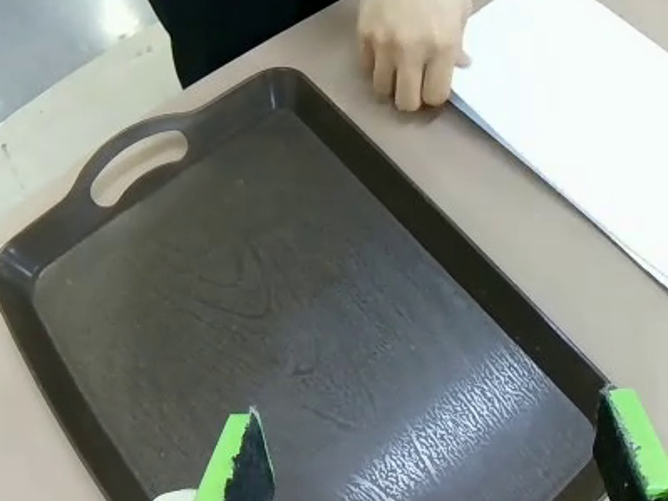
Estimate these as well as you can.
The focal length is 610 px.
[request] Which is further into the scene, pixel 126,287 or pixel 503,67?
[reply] Between pixel 126,287 and pixel 503,67, the more distant from the lens is pixel 503,67.
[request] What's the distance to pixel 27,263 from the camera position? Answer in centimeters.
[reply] In this image, the depth of pixel 27,263 is roughly 41.8 centimeters.
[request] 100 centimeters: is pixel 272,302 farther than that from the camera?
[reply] no
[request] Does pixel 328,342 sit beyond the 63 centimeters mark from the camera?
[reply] no
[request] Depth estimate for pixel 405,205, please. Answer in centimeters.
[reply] Looking through the camera, pixel 405,205 is about 42.1 centimeters away.
